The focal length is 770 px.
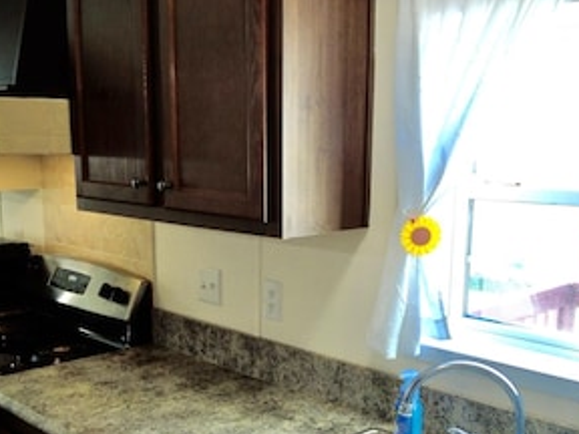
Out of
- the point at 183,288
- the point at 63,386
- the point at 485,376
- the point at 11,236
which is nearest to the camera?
the point at 485,376

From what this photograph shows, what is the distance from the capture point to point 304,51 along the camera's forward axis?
5.70 ft

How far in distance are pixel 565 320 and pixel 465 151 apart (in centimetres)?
45

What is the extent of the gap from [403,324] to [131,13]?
1081 millimetres

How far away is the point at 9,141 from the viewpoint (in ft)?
7.80

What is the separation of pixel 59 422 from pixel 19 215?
5.80 feet

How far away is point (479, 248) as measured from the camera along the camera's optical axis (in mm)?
1863

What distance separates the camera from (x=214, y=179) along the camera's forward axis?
1.88 meters

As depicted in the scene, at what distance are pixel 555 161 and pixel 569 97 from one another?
0.46ft

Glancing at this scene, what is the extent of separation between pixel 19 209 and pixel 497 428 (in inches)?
97.0

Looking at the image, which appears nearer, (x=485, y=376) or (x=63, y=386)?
(x=485, y=376)

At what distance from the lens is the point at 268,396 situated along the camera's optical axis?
206cm

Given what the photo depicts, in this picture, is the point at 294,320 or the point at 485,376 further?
the point at 294,320

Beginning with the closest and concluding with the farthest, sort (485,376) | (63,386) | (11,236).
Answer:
(485,376) → (63,386) → (11,236)

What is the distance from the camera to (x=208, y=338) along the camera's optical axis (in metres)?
2.38

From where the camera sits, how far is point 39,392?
206 cm

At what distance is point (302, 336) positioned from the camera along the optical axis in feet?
6.97

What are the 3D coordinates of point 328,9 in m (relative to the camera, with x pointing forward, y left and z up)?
(1.78, -0.09, 0.46)

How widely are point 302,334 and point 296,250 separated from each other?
24 cm

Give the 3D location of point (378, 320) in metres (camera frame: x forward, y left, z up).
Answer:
(1.84, -0.22, -0.25)

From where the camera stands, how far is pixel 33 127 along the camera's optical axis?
2.36 metres

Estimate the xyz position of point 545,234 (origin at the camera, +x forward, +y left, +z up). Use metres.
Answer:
(1.76, -0.58, -0.04)

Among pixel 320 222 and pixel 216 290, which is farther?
pixel 216 290
